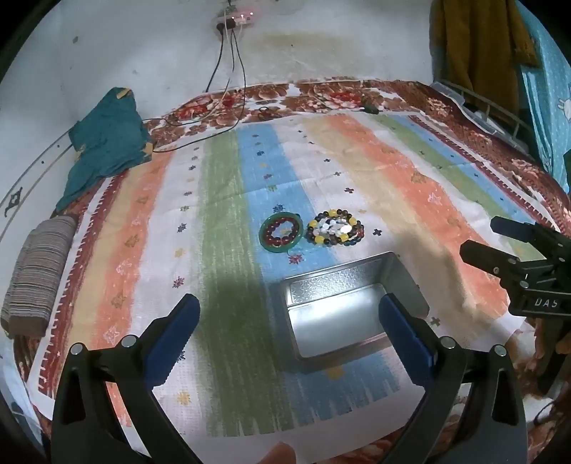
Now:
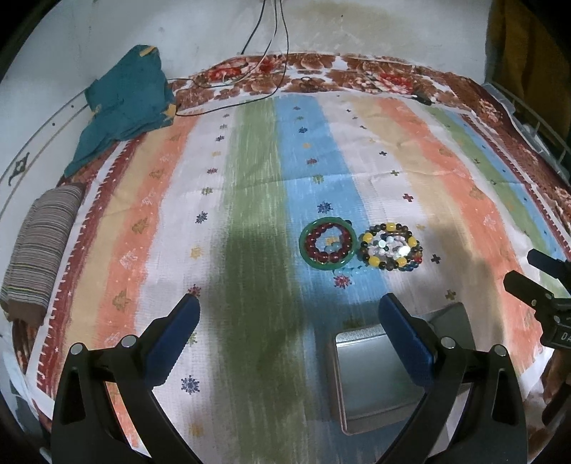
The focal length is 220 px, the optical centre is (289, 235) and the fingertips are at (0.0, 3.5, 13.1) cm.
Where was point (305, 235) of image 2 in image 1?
[263, 229]
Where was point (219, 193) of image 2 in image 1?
[195, 209]
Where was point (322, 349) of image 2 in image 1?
[283, 311]
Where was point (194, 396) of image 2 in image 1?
[180, 363]
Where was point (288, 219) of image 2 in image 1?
[250, 220]
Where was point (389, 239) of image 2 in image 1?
[332, 222]
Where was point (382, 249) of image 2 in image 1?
[326, 229]
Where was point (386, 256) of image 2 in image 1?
[329, 234]
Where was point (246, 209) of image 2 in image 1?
[216, 217]
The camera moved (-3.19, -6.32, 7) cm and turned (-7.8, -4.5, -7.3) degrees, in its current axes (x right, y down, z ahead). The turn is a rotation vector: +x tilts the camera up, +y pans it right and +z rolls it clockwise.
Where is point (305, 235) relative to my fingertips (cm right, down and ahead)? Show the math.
Same point in image 1: (263, 229)
Lens distortion: small
With the camera's turn undone = (263, 229) rotated by (7.8, 4.5, 7.3) degrees = (283, 197)
Parallax in y = 197 - 235 = -38 px
Pixels from centre = 197 - 235 = -38 px
Depth = (focal length * move down - pixels from centre * move ahead) / parallax = (220 * (-6.32) - (-38) * 7) / (-38) = (-1390.4 - (-266)) / (-38) = -1124.4 / (-38) = 29.6 cm
Right of the camera = (x - centre x) * depth / focal length = (305 - 289) * 29.6 / 220 = 2.2 cm
Down from the camera = (y - centre y) * depth / focal length = (235 - 235) * 29.6 / 220 = 0.0 cm
Offset = (right, down, depth) - fingertips = (2.2, 0.0, 29.6) - (0.0, 3.5, 13.1) = (2.2, -3.5, 16.5) cm
Would closing now pinch that exact spot? no
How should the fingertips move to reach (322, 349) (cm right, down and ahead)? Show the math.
Same point in image 1: (283, 311)
Lens distortion: too large to triangulate
Estimated depth: about 21.1 cm
Right of the camera: about 3.6 cm
Down from the camera: about 12.1 cm
Offset = (right, down, depth) - fingertips = (3.6, 12.1, 21.1) - (0.0, 3.5, 13.1) = (3.6, 8.6, 8.0) cm
Would closing now pinch that exact spot? no
